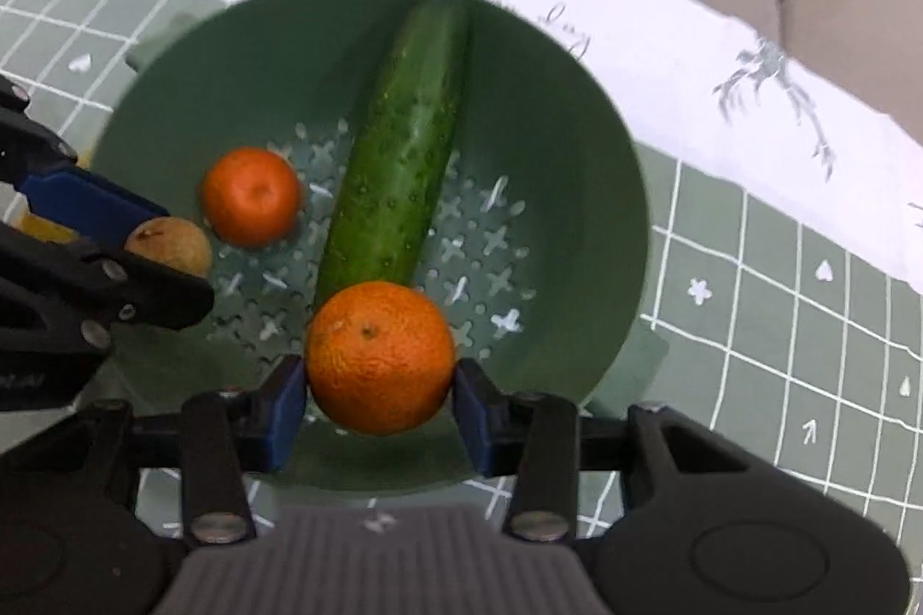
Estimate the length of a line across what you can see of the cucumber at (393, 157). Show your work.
Physical span ≈ 3.6 cm
Edges: (353, 145), (445, 173)
Apparent span = √((445 − 353)² + (173 − 145)²) = 96 px
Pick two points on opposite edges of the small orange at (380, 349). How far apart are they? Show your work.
Physical span ≈ 4.2 cm
Edges: (364, 432), (394, 283)
Apparent span = √((394 − 364)² + (432 − 283)²) = 152 px
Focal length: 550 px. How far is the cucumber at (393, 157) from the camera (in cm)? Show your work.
Depth = focal length × physical span / apparent span = 550 × 3.6 / 96 = 20.6 cm
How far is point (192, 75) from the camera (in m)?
0.21
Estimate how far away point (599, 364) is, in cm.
15.7
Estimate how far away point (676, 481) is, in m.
0.06
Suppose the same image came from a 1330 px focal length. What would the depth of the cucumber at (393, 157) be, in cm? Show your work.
Depth = focal length × physical span / apparent span = 1330 × 3.6 / 96 = 49.9 cm
